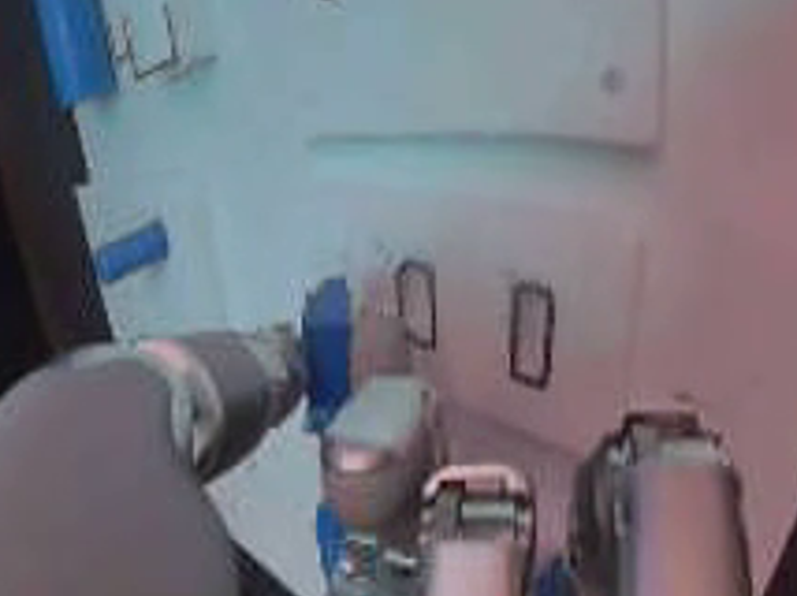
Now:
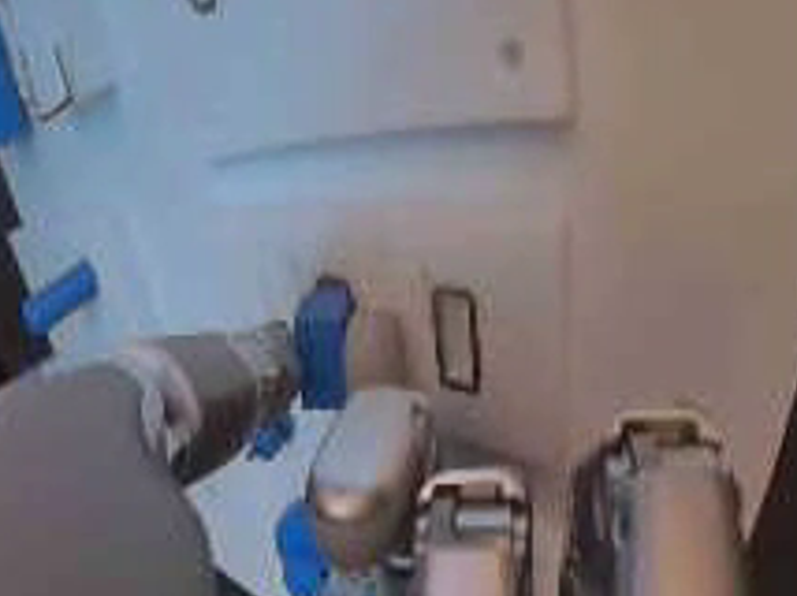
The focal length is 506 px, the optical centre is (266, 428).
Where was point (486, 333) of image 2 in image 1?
[558, 332]
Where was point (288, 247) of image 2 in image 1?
[376, 231]
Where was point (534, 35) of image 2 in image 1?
[634, 68]
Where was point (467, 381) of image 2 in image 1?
[535, 375]
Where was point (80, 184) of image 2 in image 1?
[163, 147]
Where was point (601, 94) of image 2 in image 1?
[683, 131]
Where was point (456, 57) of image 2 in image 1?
[560, 78]
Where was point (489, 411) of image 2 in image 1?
[548, 407]
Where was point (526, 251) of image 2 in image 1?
[605, 261]
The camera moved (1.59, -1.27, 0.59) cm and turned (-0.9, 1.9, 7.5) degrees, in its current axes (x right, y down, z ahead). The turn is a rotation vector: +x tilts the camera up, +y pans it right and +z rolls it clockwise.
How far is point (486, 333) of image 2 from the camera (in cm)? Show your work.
In image 1: (558, 332)
Lens distortion: too large to triangulate
Estimated depth ≈ 11.2 cm
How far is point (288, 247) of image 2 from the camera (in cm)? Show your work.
In image 1: (376, 231)
Lens distortion: too large to triangulate
Estimated depth ≈ 14.5 cm
